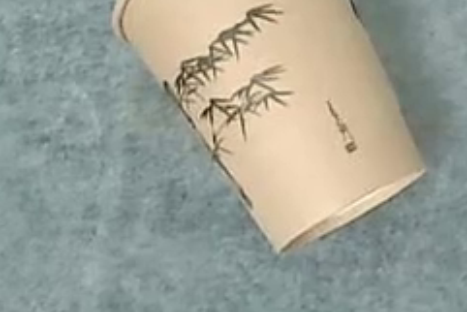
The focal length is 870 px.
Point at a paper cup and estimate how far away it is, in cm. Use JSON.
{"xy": [268, 66], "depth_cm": 24.4}
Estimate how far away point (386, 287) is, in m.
0.292
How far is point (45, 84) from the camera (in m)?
0.322
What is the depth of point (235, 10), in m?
0.244
